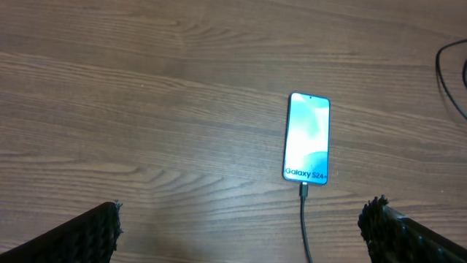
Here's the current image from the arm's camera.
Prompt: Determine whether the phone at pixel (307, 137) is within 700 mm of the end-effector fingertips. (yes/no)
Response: yes

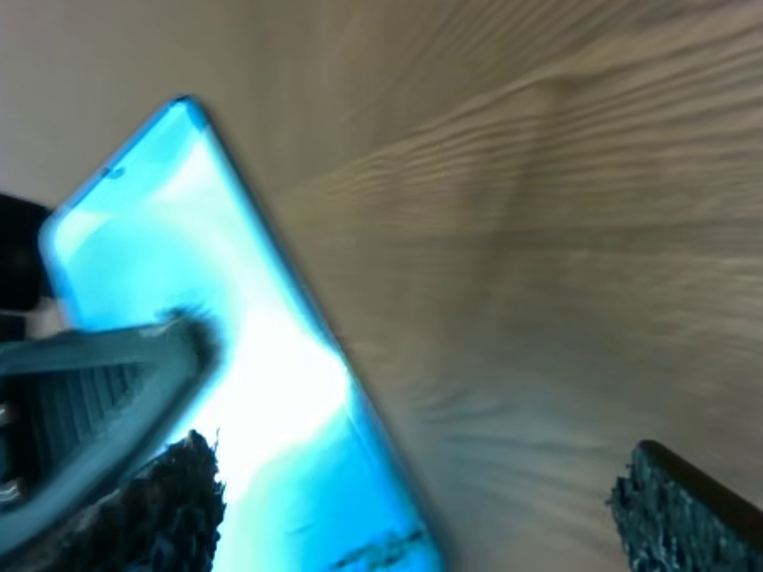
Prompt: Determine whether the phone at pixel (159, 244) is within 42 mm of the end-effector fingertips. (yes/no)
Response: no

